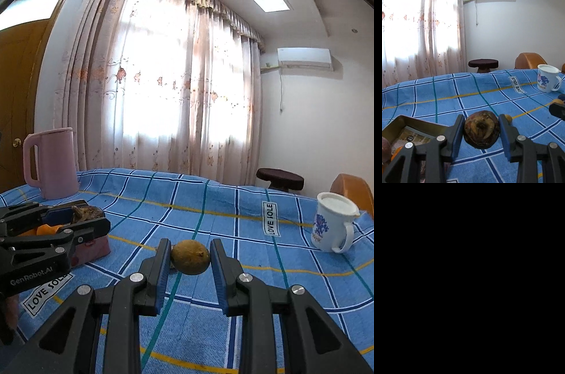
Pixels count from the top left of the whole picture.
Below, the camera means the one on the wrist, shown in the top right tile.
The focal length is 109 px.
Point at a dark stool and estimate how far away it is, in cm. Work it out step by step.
Position in the image: (483, 64)
Opposite edges: (468, 66), (498, 66)
Span in the image = 498 − 468 = 30 px
Physical span ≈ 58.0 cm
Distance = focal length × physical span / span in the image = 109 × 58.0 / 30 = 210.7 cm
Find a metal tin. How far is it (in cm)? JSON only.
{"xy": [400, 123], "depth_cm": 19.8}
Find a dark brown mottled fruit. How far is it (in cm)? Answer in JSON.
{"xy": [481, 132], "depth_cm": 9.6}
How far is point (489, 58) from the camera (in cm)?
248.4
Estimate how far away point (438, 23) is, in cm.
139.7
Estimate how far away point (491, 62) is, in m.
2.049
